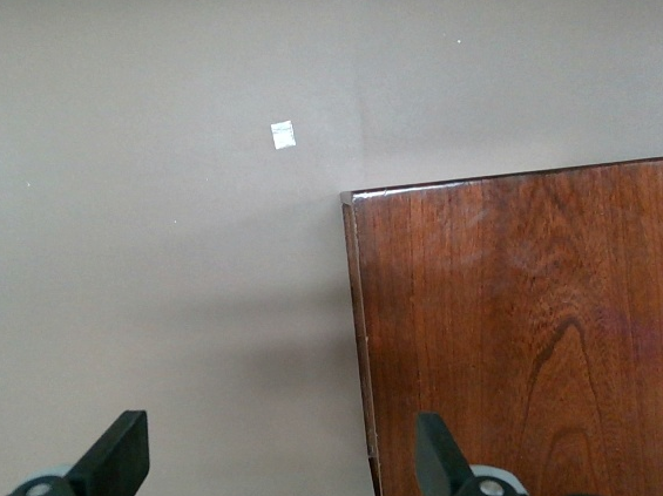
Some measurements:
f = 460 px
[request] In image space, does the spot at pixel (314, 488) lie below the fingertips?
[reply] yes
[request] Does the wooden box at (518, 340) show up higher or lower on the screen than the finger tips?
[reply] higher
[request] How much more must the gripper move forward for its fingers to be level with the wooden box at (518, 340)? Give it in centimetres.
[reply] 18.1 centimetres
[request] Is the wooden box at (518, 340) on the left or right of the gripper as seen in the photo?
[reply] right
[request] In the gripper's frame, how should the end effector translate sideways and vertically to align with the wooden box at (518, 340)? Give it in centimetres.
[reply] right: 16.8 centimetres, down: 2.2 centimetres
